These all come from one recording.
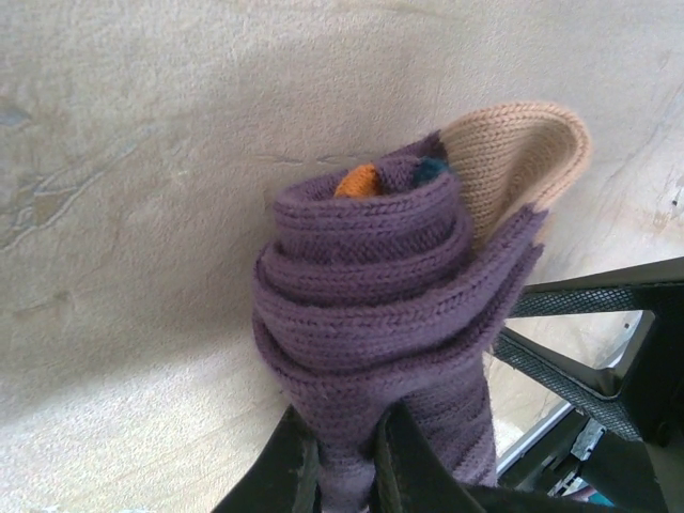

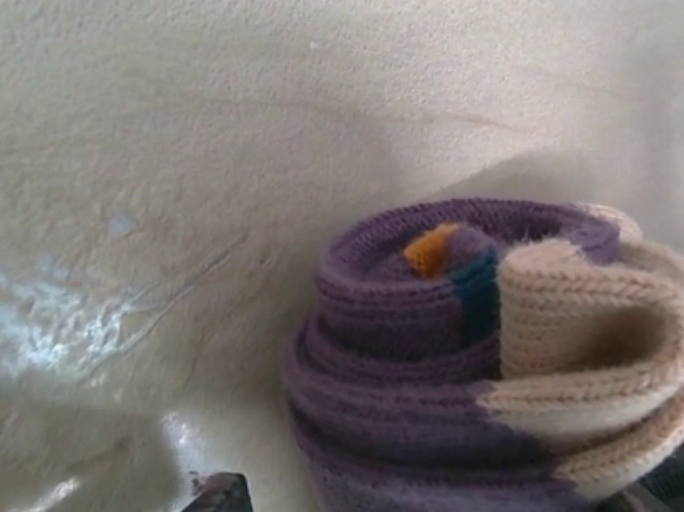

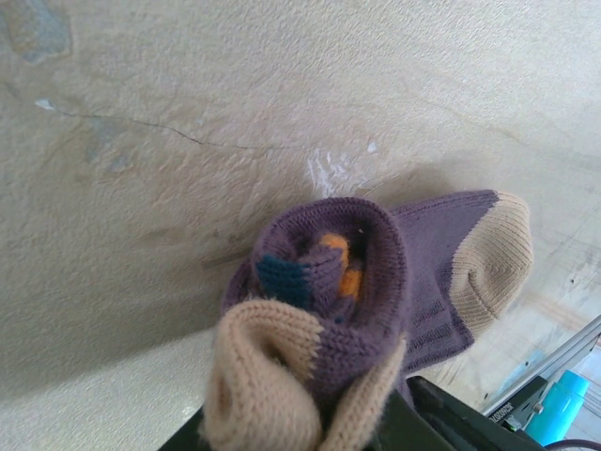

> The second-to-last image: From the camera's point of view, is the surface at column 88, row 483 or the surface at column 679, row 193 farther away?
The surface at column 679, row 193
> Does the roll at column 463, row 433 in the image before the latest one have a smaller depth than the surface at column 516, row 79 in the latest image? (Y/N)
Y
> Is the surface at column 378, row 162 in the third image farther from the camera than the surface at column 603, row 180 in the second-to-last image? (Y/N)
N
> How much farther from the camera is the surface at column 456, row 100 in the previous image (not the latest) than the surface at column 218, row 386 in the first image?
2.6 centimeters
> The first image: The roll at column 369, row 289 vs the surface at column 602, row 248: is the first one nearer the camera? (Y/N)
Y
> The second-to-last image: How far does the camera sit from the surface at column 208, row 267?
About 10.2 centimeters
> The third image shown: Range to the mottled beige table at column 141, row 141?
About 7.1 centimeters
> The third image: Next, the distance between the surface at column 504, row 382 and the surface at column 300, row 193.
About 32.2 centimeters
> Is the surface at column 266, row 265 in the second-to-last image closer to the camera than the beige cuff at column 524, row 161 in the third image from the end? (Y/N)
N
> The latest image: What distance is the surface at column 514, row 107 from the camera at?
About 14.4 centimeters
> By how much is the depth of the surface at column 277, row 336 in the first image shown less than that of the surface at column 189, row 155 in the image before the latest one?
2.8 centimeters
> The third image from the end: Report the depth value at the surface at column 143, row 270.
About 8.4 centimeters
